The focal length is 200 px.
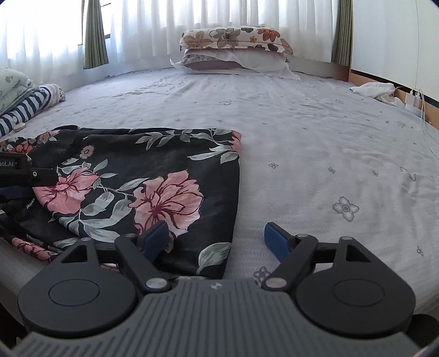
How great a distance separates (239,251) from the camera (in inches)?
5.71

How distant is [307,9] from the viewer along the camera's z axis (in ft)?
3.859

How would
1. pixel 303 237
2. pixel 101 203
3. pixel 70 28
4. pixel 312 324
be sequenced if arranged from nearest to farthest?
pixel 312 324 < pixel 303 237 < pixel 101 203 < pixel 70 28

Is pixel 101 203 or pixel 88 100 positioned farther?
pixel 88 100

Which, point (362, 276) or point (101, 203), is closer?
point (362, 276)

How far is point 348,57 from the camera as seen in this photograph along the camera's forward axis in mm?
1237

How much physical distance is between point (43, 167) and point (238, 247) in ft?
0.997

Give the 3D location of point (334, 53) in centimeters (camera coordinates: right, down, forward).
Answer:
(101.4, -103.3, 133.6)

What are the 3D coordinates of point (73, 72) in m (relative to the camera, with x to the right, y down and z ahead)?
(-1.243, -0.871, 1.285)

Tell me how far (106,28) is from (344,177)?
2.087m

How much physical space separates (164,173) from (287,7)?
1.806 metres

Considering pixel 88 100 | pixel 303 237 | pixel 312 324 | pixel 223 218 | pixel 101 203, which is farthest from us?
pixel 88 100

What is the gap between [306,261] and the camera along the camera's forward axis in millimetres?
67

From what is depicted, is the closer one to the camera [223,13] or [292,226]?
[292,226]

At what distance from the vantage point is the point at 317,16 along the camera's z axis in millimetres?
1203

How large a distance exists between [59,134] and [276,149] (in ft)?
1.246

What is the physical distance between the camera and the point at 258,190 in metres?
0.208

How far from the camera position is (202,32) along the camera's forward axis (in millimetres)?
1043

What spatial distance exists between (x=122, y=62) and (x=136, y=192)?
1880mm

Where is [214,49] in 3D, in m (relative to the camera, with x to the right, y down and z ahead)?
(-0.017, -0.748, 1.079)

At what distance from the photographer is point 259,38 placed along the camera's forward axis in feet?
3.360

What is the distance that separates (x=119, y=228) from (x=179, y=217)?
55 mm

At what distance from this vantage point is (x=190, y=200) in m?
0.185
